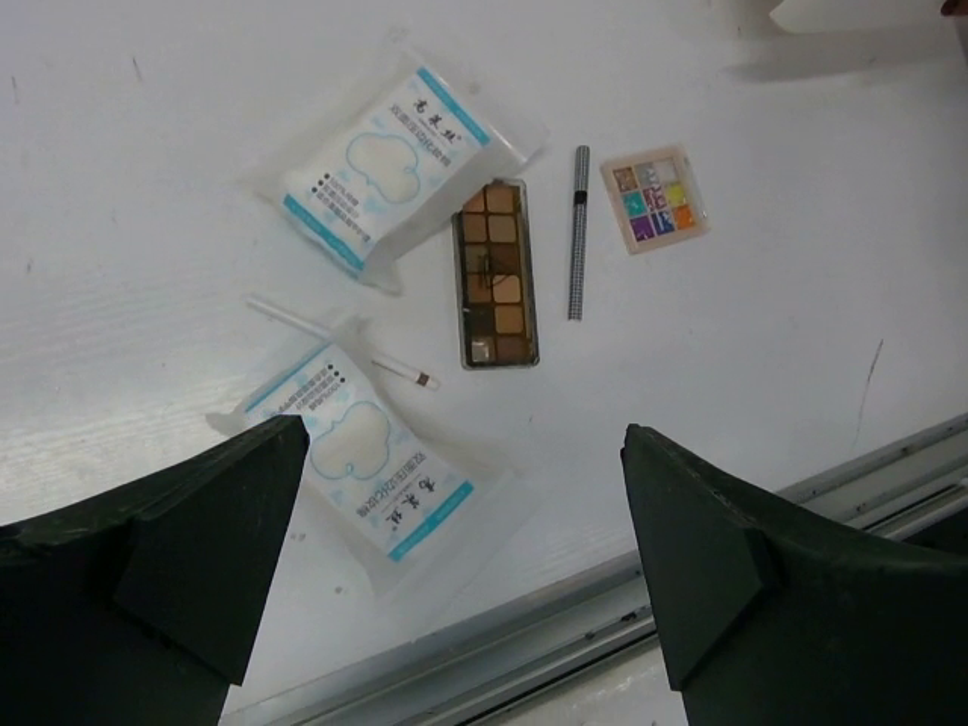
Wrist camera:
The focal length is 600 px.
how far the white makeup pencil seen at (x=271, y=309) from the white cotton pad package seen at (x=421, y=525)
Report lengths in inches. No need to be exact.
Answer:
Approx. 6 inches.
